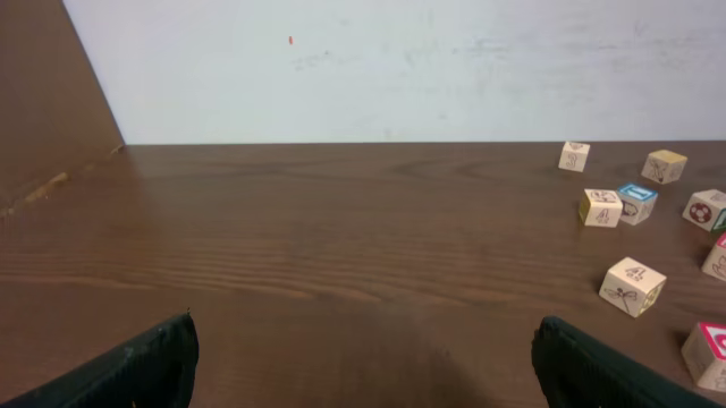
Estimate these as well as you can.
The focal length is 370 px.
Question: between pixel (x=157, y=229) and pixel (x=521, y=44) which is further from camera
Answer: Pixel (x=521, y=44)

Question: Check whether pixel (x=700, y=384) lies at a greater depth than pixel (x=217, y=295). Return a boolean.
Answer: False

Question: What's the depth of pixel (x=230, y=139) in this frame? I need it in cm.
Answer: 65.1 cm

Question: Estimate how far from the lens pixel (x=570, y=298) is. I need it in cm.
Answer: 31.0 cm

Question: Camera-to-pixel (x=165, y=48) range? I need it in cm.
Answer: 57.6 cm

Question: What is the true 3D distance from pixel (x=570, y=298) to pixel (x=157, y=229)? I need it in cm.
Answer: 44.7 cm

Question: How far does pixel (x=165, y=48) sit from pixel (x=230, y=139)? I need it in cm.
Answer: 17.1 cm

